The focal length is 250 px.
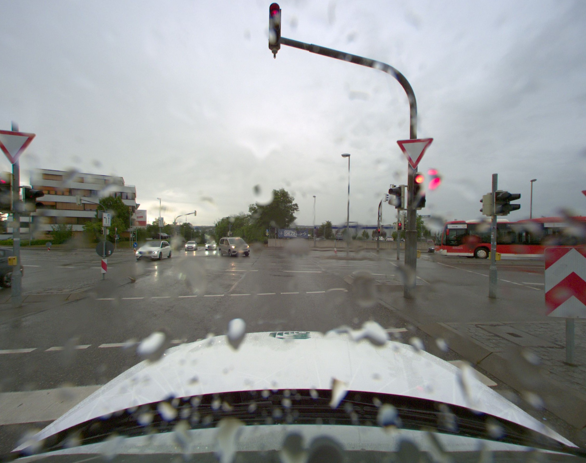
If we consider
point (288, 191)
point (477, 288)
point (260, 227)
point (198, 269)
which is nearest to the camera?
point (477, 288)

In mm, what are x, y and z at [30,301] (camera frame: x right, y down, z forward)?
(-6684, 1765, 6178)

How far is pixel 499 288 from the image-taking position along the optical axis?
3034mm

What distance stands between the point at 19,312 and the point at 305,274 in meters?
8.41

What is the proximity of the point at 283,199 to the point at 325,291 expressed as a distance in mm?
42124

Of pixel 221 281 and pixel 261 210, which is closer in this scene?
pixel 221 281

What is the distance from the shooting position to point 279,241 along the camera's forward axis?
45139 mm

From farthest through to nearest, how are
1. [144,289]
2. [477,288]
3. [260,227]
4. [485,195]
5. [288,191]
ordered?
[260,227] → [288,191] → [477,288] → [144,289] → [485,195]

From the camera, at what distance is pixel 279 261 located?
16338mm

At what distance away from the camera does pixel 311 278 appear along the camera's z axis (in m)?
9.18

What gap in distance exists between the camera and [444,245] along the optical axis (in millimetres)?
20254

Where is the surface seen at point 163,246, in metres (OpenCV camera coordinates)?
(-11.10, 1.30, 21.12)

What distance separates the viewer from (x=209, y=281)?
29.3ft

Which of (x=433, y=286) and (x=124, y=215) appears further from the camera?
(x=124, y=215)

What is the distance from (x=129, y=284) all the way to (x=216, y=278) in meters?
3.10

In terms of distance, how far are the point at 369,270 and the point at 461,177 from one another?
21.3ft

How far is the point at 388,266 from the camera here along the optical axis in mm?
13763

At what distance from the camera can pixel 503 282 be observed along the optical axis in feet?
9.81

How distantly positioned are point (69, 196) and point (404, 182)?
71.8m

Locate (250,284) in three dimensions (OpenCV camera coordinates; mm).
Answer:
(-1456, 1764, 8399)

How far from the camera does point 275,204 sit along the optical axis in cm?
4743

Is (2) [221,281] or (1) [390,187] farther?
(2) [221,281]

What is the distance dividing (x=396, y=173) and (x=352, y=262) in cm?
1033
